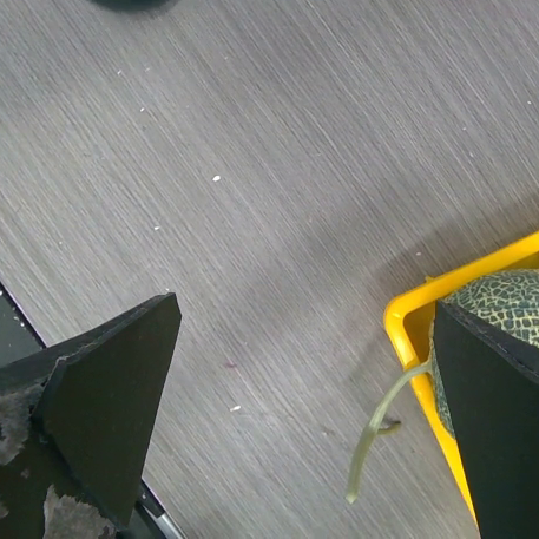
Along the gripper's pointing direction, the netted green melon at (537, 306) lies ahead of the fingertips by 5.4 cm.
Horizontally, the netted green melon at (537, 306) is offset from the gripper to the right.
